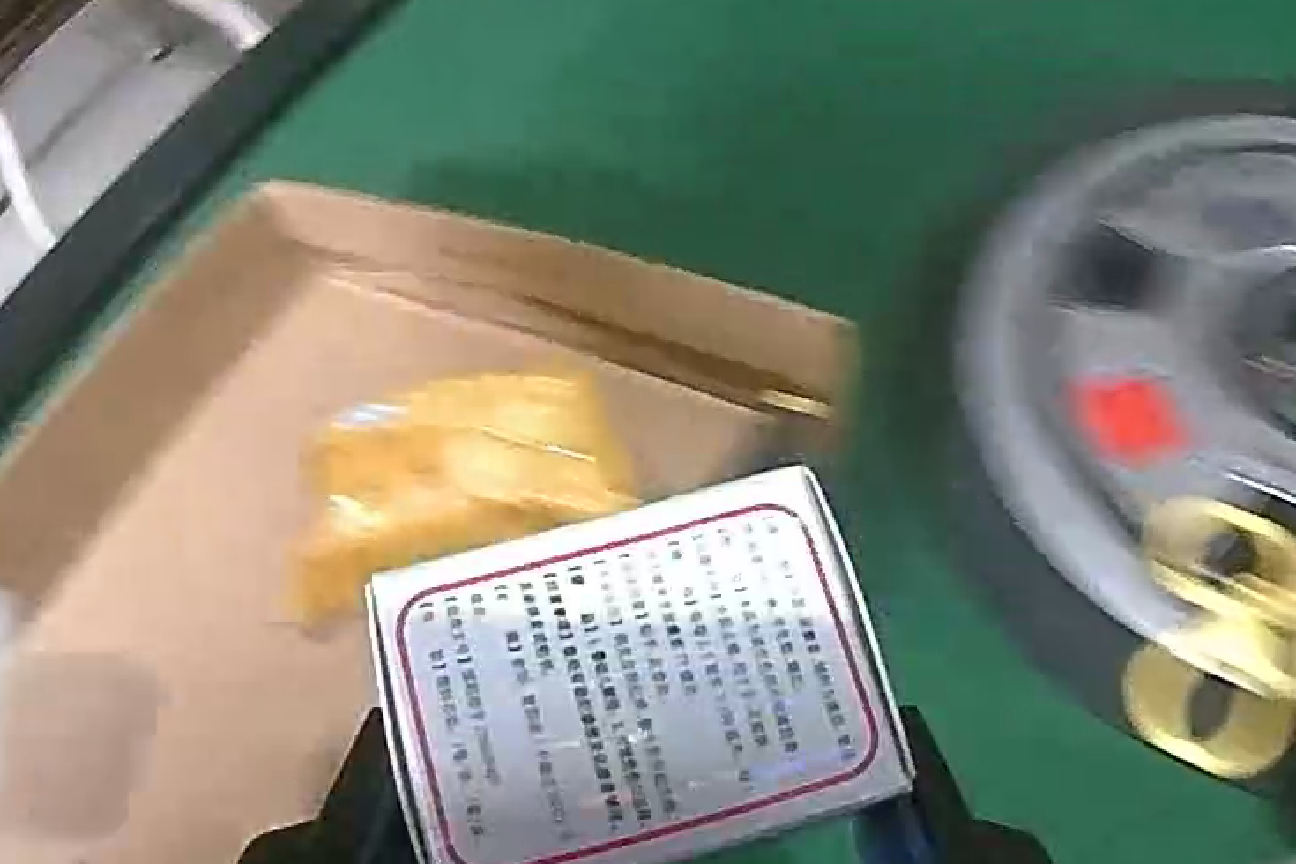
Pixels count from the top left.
Question: Give the 3D distance separating the grey round disc at pixel (1178, 320) and the white barcode box at pixel (639, 693). Use m.
Answer: About 0.204 m

Question: The white barcode box: how wide (m)?
Answer: About 0.049 m

Question: Who's farther from the camera here, the grey round disc or the white barcode box?
Answer: The grey round disc

